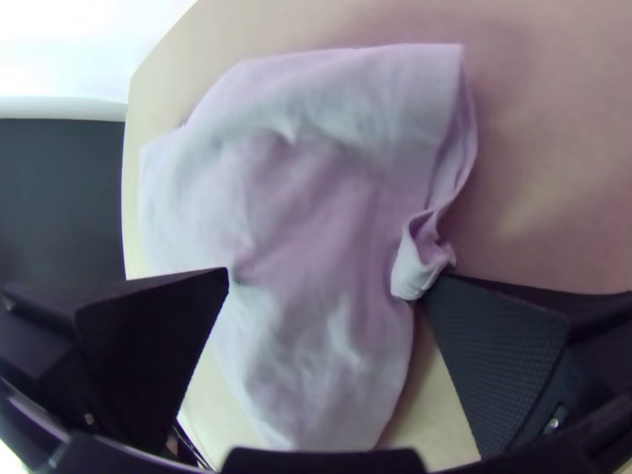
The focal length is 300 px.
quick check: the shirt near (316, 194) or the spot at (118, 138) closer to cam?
That's the shirt near (316, 194).
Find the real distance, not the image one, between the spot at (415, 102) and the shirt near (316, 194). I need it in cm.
5.1 centimetres or so.
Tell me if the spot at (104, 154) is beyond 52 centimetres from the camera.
yes
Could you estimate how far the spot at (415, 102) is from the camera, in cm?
Roughly 8.3 centimetres.
